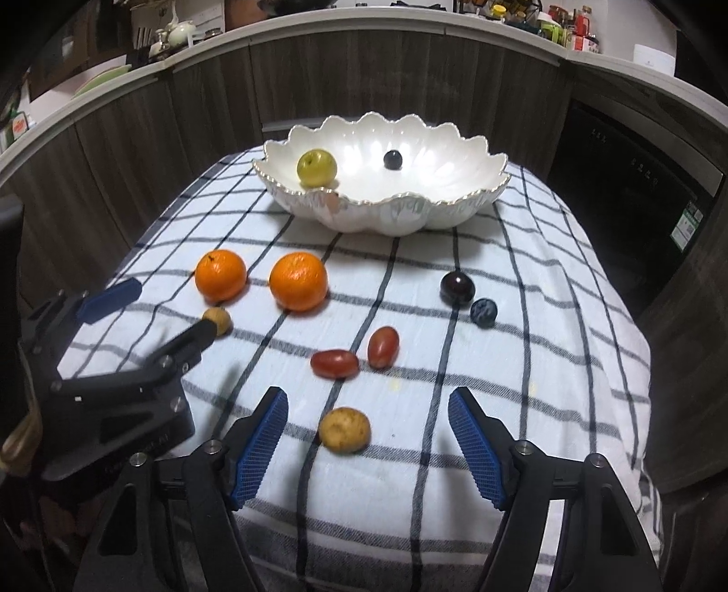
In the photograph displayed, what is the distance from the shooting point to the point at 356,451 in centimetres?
14.7

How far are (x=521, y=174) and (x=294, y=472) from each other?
49.3 centimetres

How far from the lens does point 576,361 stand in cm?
17.3

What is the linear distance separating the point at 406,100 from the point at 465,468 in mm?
903

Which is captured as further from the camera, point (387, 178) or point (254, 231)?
point (387, 178)

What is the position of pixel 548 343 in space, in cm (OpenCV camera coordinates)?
(14.1, 2.3, 18.7)

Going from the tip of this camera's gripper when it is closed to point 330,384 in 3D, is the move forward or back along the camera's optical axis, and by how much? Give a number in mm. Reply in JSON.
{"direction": "forward", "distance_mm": 46}

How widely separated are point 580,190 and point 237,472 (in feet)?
2.87

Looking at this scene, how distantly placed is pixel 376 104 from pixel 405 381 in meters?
0.85

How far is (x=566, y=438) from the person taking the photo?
137 millimetres

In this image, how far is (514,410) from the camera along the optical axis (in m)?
0.16

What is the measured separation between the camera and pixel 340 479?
0.14 meters

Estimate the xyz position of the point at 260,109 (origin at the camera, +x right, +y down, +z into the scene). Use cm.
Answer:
(-36.3, -68.9, 71.3)

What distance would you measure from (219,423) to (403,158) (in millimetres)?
392

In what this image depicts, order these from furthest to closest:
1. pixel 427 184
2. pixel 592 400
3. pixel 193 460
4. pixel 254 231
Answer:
pixel 427 184, pixel 254 231, pixel 592 400, pixel 193 460

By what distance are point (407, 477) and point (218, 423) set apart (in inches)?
4.79

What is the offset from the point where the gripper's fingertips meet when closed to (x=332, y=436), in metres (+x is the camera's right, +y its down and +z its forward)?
(-0.019, 0.027, 0.007)

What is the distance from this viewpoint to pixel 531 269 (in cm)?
23.6

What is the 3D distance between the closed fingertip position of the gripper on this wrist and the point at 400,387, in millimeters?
49

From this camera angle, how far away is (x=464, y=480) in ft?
0.44

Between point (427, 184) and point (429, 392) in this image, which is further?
point (427, 184)

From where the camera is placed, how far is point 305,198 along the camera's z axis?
8.18 inches

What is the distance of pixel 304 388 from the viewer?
0.17 meters

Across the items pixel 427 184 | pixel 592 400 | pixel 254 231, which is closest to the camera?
pixel 592 400

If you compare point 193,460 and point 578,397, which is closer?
point 193,460

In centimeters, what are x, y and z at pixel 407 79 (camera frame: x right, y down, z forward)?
(11.7, -68.6, 60.3)

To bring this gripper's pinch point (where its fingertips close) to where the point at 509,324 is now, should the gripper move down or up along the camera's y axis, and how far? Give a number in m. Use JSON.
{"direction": "up", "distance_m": 0.028}
